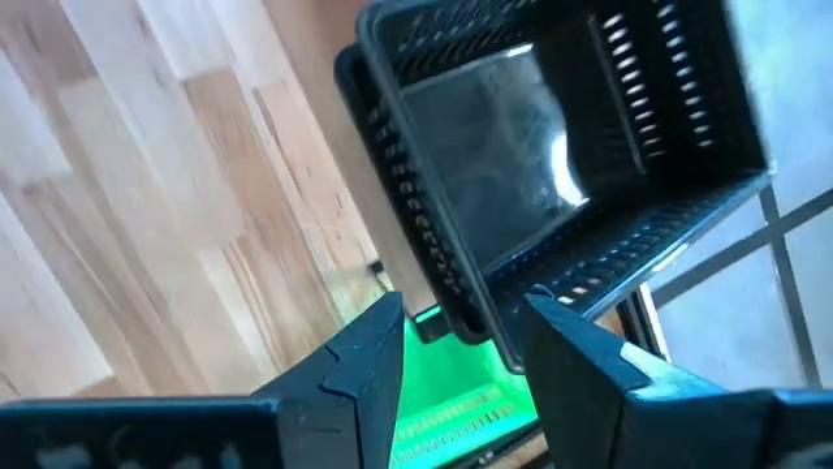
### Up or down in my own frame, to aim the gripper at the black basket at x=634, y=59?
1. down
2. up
2.

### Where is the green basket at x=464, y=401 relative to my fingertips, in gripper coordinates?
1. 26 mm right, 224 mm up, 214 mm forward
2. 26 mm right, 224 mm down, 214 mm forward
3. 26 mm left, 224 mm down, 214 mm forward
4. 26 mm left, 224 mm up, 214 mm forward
2.

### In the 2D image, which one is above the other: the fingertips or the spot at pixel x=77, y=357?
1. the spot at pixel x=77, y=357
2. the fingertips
2.

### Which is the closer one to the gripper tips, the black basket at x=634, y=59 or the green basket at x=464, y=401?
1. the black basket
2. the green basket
1.

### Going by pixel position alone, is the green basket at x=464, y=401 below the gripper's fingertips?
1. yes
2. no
1.

